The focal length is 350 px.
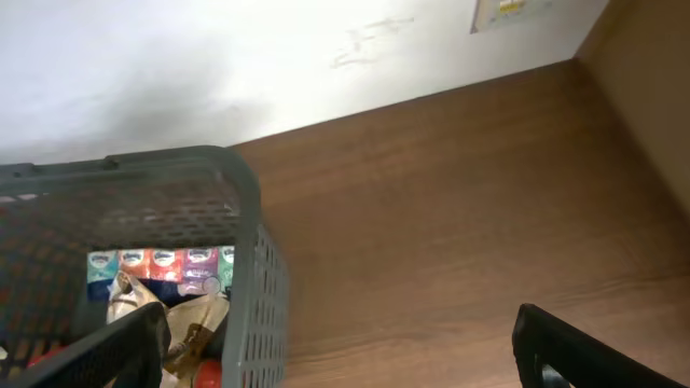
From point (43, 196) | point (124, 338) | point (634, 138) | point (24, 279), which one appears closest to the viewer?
point (124, 338)

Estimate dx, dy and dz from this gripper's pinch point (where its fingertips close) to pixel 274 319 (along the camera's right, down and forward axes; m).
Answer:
(-0.084, 0.124, 0.342)

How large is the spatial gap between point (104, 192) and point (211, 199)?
0.126 m

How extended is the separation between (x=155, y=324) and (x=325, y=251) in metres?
0.498

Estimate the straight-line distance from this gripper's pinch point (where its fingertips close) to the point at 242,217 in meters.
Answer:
0.247

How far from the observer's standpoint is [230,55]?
514mm

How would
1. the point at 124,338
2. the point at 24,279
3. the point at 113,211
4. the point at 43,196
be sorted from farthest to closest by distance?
the point at 24,279
the point at 113,211
the point at 43,196
the point at 124,338

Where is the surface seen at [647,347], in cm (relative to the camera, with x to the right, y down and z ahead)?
(40.9, 20.7, 46.4)

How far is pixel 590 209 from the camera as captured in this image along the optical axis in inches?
21.60

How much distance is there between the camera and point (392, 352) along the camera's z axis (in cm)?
50.6

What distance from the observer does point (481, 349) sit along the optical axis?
1.610 feet

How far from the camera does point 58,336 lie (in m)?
0.528

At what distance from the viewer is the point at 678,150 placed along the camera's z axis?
519mm

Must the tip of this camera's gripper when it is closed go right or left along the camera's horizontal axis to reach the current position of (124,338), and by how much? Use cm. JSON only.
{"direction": "left", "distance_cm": 4.8}

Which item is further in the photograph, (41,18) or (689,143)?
(689,143)

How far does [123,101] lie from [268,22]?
27.2cm

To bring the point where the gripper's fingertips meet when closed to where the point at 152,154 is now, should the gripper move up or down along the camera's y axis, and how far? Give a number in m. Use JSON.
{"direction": "up", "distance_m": 0.075}

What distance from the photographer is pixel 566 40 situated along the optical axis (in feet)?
2.051

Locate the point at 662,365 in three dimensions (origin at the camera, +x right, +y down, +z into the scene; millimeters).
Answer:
(418, 226, 454)

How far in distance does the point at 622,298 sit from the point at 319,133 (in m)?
0.550

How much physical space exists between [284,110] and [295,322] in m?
0.371

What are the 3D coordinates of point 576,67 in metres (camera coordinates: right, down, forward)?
(0.448, -0.241, 0.663)

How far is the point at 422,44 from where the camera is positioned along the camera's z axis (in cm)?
57.0

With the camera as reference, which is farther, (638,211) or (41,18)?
(638,211)

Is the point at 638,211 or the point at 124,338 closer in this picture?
the point at 124,338

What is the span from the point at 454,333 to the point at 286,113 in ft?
1.529

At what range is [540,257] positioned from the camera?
53.1cm
